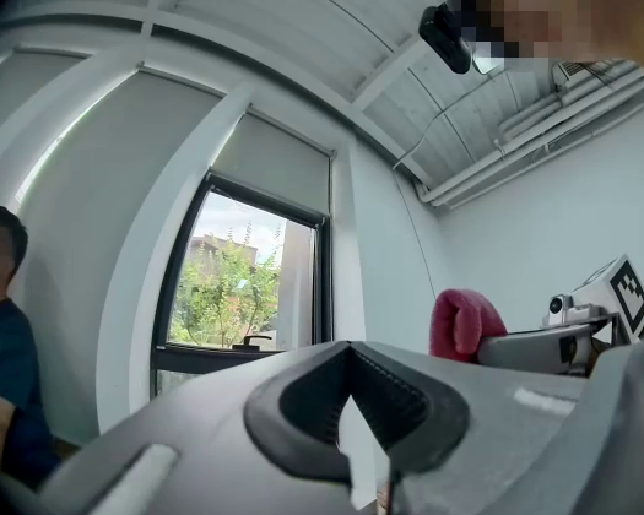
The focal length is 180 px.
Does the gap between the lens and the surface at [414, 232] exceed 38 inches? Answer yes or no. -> Yes
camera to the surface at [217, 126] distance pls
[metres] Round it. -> Roughly 0.67 metres.
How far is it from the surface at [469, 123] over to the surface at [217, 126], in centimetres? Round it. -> Close to 211 centimetres.
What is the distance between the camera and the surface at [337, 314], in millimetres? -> 914 millimetres from the camera.
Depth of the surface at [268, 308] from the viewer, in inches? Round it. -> Roughly 36 inches.
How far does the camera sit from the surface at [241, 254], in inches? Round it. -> I'd estimate 36 inches.
